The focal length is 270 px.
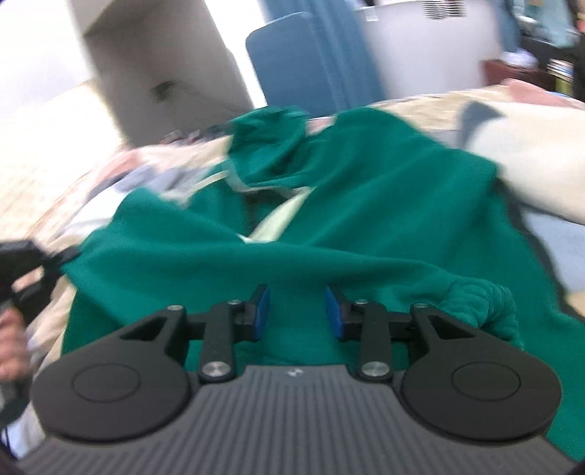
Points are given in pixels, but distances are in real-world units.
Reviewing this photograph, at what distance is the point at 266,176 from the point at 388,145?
0.610 ft

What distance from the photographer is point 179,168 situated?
69.0cm

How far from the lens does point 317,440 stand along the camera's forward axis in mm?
38

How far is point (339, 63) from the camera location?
1.700m

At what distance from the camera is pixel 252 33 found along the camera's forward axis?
1.031 m

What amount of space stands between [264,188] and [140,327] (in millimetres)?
318

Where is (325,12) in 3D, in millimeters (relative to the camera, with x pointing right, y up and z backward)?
(207, 1505, -1465)

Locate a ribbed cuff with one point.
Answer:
(483, 303)

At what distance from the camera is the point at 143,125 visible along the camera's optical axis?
3.650 feet

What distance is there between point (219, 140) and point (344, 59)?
143.4 centimetres

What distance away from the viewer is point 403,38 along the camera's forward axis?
5.063 ft

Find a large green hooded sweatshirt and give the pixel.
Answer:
(366,219)

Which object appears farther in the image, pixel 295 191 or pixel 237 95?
pixel 237 95

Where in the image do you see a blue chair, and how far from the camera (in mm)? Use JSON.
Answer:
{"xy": [304, 62], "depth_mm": 1072}

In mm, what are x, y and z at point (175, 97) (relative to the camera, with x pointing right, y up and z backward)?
(-641, 707, -1248)

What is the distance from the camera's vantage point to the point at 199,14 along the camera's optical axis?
94.8cm

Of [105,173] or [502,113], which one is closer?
[502,113]

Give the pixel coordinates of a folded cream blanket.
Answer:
(530,146)

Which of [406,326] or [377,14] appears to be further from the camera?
[377,14]

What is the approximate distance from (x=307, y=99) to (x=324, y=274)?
1.196 m

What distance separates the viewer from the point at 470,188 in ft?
0.687
